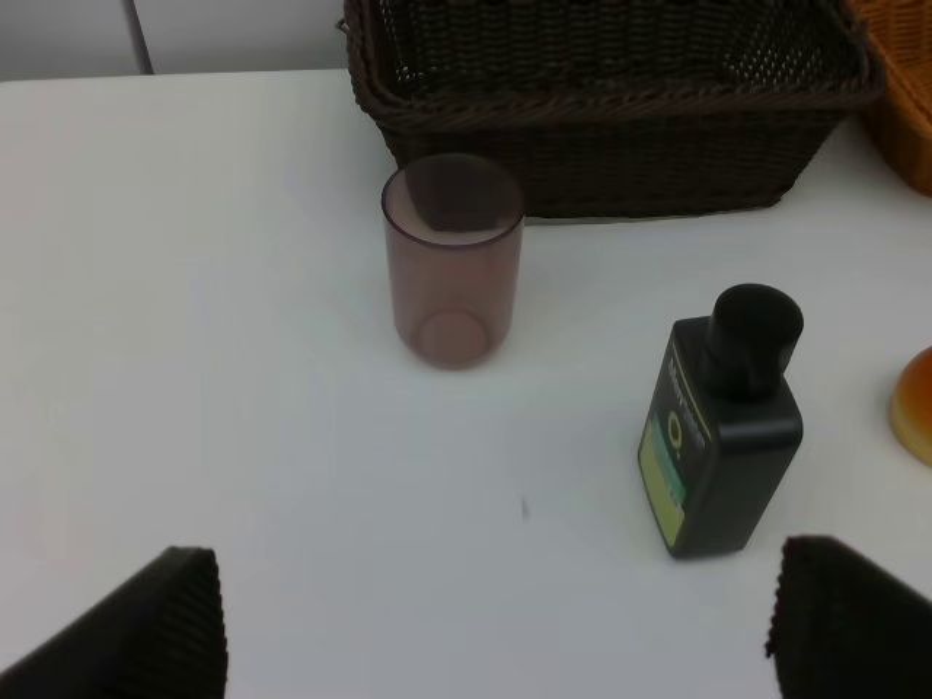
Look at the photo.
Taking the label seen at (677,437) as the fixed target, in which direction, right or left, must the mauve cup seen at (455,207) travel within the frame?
Right

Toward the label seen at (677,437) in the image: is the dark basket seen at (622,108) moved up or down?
Down

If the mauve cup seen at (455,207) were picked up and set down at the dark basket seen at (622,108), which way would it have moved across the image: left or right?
Right

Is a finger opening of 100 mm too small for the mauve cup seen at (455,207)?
No

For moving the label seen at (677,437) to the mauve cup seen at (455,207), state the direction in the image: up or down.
Up

